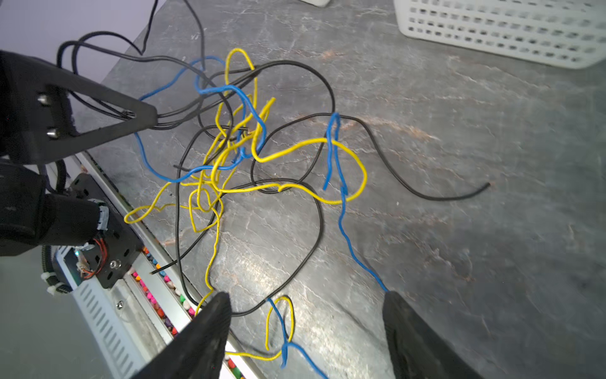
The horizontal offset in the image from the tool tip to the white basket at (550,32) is 8.6 inches to the right.
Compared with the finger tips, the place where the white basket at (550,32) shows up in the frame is higher.
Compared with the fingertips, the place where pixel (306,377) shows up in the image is lower.
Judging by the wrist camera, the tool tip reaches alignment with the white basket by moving up.
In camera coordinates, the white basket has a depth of 7.4 inches.
